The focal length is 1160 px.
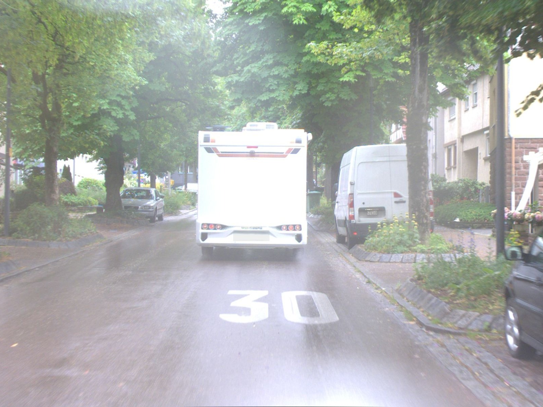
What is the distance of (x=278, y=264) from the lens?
22834 mm

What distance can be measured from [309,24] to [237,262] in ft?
64.0

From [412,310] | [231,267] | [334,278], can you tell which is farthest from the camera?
[231,267]

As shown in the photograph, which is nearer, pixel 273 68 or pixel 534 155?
pixel 534 155

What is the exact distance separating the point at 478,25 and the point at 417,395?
3910 millimetres

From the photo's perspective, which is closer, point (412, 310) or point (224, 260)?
point (412, 310)

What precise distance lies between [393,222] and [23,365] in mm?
17855

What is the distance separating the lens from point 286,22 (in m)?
37.4

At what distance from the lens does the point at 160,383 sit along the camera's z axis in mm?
9094

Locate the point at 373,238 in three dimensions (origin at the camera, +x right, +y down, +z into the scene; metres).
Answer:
(2.45, 0.83, 27.96)

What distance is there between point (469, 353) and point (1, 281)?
9.43 m

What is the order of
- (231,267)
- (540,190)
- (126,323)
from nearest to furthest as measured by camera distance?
(126,323)
(231,267)
(540,190)

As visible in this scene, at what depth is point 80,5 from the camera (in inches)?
799

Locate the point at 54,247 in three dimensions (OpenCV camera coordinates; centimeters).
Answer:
(-499, 101, 2672)

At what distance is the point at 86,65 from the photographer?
99.6 feet

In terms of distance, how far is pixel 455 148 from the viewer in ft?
207

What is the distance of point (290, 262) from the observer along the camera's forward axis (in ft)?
75.4

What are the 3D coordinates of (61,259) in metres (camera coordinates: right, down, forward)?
(-4.25, 1.12, 23.56)

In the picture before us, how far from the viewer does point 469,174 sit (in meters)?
58.8

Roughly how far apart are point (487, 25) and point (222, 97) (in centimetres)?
3464

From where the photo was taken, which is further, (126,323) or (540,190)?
(540,190)

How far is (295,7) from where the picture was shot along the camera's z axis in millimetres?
34022

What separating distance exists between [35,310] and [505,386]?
6970 millimetres
